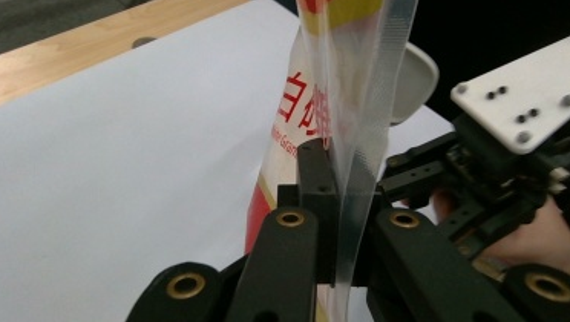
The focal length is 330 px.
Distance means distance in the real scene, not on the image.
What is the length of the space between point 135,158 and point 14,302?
0.154 meters

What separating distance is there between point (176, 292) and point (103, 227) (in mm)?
283

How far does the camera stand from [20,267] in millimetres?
266

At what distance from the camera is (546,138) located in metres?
0.168

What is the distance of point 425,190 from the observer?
24.1 centimetres

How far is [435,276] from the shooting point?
60mm

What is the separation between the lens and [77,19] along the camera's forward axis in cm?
146.1

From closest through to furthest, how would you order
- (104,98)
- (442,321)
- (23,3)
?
(442,321) → (104,98) → (23,3)

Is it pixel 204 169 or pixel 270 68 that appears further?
pixel 270 68

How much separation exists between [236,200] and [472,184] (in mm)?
229

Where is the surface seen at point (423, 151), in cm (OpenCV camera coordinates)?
(10.4, -0.8, 24.7)

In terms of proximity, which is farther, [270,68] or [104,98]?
[270,68]

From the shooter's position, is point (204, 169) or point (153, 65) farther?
point (153, 65)

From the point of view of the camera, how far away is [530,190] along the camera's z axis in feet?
0.634

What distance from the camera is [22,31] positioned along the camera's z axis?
1336 millimetres

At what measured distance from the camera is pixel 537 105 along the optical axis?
0.169m

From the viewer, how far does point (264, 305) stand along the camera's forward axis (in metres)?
0.054

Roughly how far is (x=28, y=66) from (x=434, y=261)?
49.4 cm

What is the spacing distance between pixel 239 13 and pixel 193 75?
180 millimetres

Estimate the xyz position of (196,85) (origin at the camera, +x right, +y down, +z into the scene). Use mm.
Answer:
(-115, -99, 436)

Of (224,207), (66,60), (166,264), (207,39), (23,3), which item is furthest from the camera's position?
(23,3)

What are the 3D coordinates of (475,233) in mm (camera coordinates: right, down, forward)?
(119, 45, 203)

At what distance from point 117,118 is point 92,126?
0.084 feet
